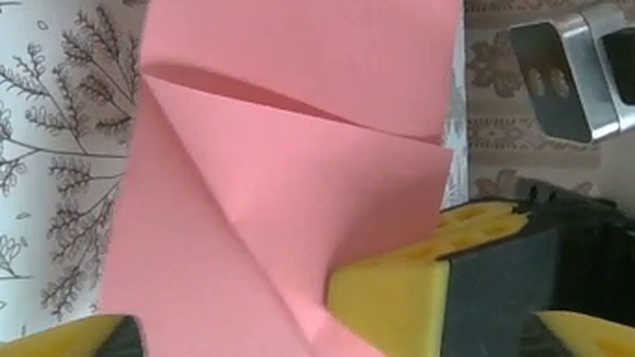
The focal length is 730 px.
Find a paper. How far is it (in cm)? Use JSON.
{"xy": [288, 158], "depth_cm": 21.2}
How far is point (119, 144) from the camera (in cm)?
26.5
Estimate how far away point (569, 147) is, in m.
0.702
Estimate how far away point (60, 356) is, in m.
0.078
